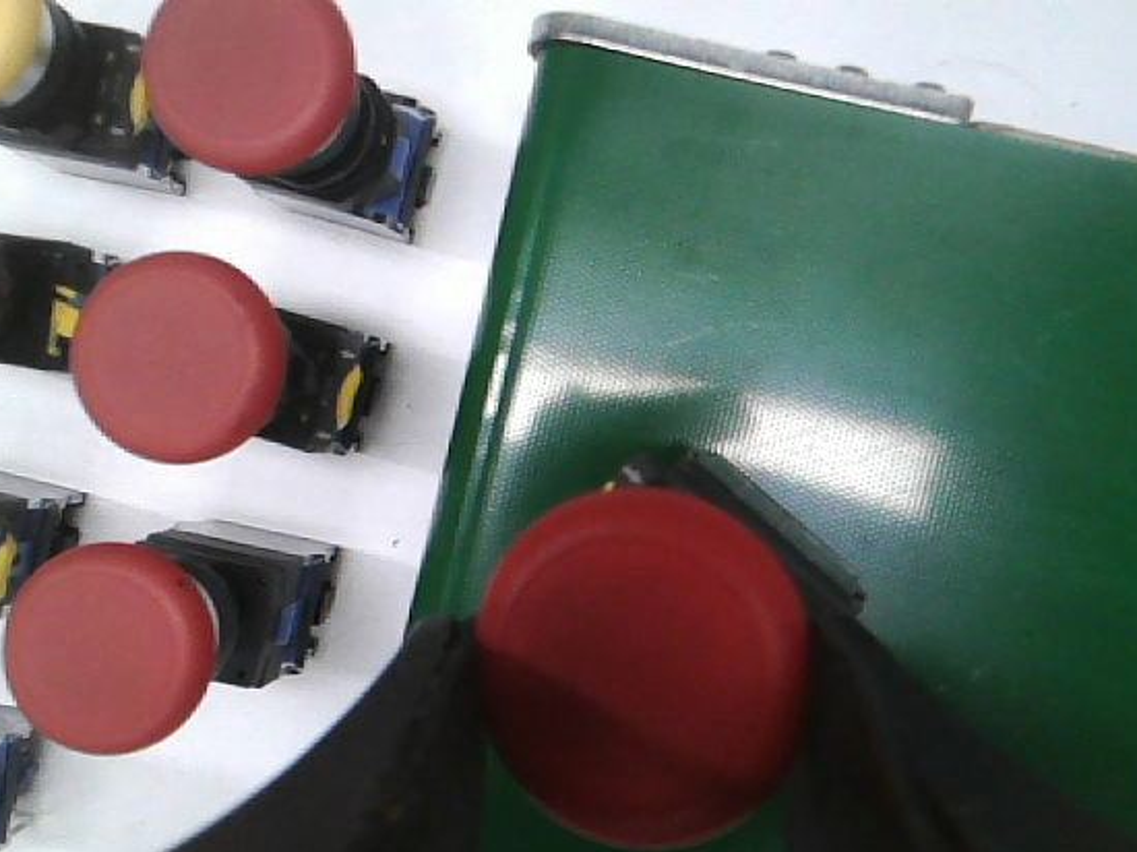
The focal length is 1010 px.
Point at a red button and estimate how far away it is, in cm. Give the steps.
Pixel: (643, 635)
Edge pixels: (643, 489), (643, 846)
Apparent span = 846 - 489 = 357 px
Actual span ≈ 4.0 cm
Distance from the camera = focal length × actual span / apparent span = 1010 × 4.0 / 357 = 11.3 cm
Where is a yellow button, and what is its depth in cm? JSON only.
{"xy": [1, 73], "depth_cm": 18.5}
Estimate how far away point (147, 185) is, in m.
0.246
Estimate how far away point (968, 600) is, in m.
0.183
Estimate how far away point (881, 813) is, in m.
0.089
